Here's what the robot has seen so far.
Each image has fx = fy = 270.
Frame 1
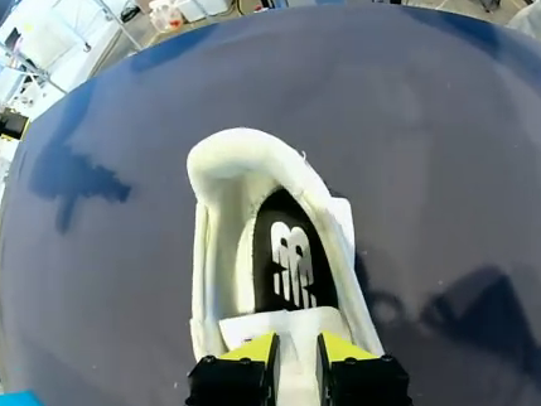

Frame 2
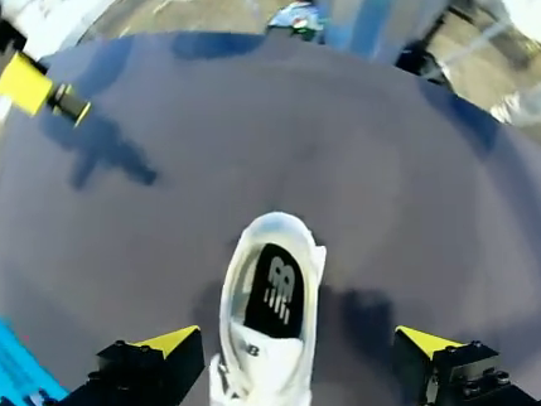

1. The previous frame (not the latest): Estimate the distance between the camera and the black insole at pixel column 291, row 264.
The black insole at pixel column 291, row 264 sits about 159 millimetres away.
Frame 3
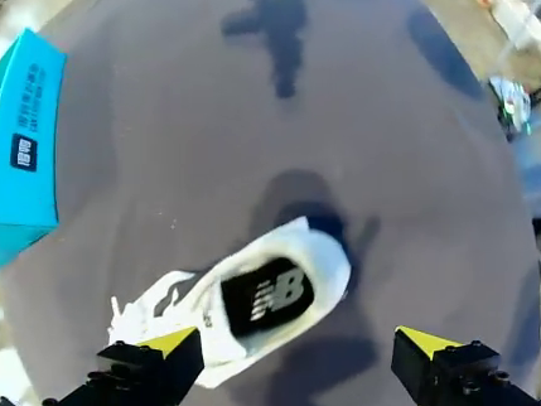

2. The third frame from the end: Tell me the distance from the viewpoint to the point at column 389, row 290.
169 millimetres from the camera.
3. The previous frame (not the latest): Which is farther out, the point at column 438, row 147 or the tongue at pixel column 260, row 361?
Probably the point at column 438, row 147.
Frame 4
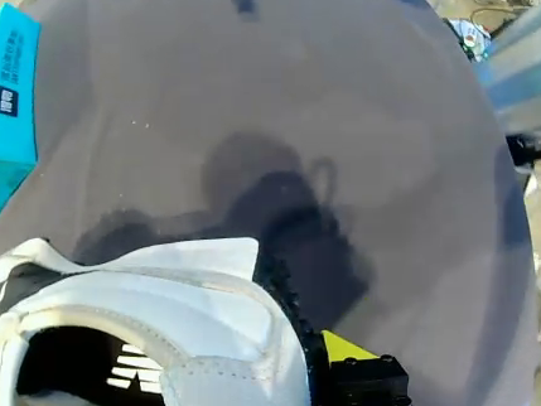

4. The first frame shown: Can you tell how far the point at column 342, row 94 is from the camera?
I'd estimate 231 millimetres.
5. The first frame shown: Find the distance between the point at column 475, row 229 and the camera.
Around 162 millimetres.
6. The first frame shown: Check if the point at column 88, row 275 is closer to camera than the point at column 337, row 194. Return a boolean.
False
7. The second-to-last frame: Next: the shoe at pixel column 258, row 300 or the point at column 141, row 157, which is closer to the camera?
The shoe at pixel column 258, row 300 is the nearer one.
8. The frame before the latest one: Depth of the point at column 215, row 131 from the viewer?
Its depth is about 295 millimetres.
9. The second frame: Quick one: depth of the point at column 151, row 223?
The point at column 151, row 223 sits about 307 millimetres away.
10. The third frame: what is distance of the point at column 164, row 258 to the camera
I'd estimate 284 millimetres.
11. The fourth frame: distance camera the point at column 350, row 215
I'd estimate 280 millimetres.
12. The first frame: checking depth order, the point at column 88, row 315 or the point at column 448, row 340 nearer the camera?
That's the point at column 448, row 340.
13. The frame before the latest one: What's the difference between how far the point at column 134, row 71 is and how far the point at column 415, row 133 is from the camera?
About 59 millimetres further away.
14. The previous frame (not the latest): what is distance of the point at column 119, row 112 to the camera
It's about 320 millimetres away.
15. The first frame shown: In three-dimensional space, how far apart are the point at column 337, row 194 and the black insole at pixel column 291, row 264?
Best guess: 73 millimetres.
